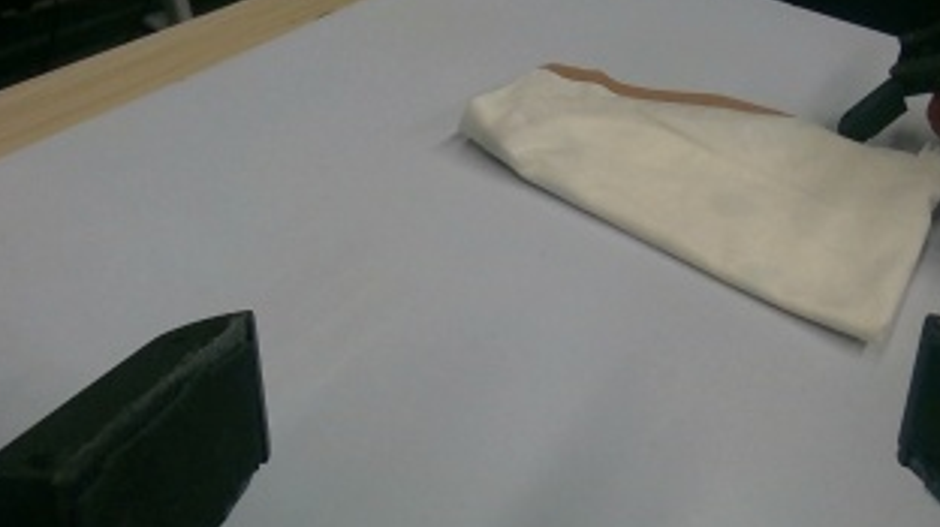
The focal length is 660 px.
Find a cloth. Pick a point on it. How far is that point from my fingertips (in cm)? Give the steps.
Where the fingertips would meet: at (579, 335), depth ≈ 11.4 cm
Cloth: at (787, 209), depth ≈ 33.9 cm
Ahead = object depth − fingertip depth = 33.9 − 11.4 = 22.5 cm
Right of the fingertips ≈ 12.7 cm
Down from the fingertips ≈ -5.1 cm
Distance = √(ahead² + right² + down²) = √(22.5² + 12.7² + (-5.1)²) = 26.3 cm
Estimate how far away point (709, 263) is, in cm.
30.6
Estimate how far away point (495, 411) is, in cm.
24.7
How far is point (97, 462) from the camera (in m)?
0.055
